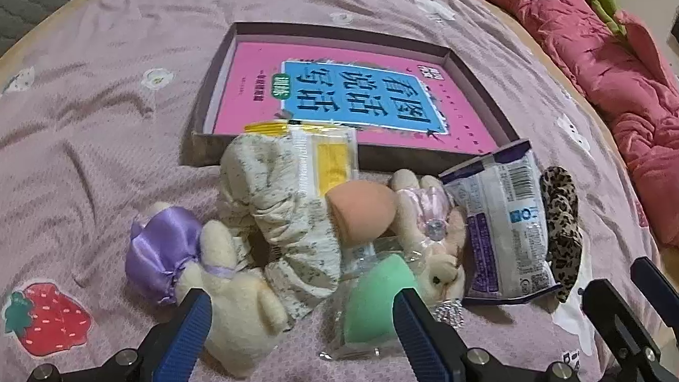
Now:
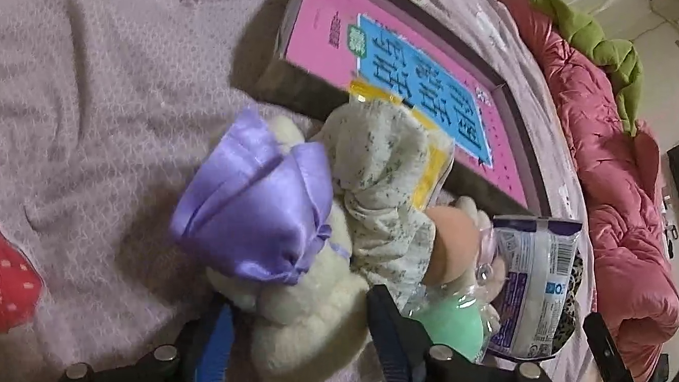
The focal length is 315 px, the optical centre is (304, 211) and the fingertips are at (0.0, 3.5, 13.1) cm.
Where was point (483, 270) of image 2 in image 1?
[432, 226]
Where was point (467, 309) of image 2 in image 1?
[388, 261]
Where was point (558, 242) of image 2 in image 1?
[508, 169]
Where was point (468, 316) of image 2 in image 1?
[391, 268]
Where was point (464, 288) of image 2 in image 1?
[412, 247]
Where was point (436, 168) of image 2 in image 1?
[341, 158]
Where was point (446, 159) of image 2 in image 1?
[348, 148]
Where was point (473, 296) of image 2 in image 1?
[420, 251]
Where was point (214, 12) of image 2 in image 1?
[165, 115]
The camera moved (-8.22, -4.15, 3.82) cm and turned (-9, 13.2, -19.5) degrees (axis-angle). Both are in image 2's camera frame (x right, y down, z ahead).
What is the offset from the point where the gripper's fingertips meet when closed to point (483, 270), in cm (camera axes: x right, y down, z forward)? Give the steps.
Match in image 1: (432, 226)
Lens distortion: too large to triangulate
Depth ≈ 18.6 cm
Right of the camera ≈ 12.1 cm
Down from the camera ≈ 4.0 cm
Offset = (right, down, depth) - fingertips = (12.1, 4.0, 18.6) - (0.0, 3.5, 13.1) = (12.1, 0.5, 5.5) cm
Would the fingertips close on that exact spot? no
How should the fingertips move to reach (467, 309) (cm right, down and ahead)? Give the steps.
Match in image 1: (388, 261)
Lens distortion: too large to triangulate
Depth ≈ 14.0 cm
Right of the camera ≈ 8.3 cm
Down from the camera ≈ 5.0 cm
Offset = (right, down, depth) - fingertips = (8.3, 5.0, 14.0) - (0.0, 3.5, 13.1) = (8.3, 1.5, 0.9) cm
Would the fingertips close on that exact spot? no
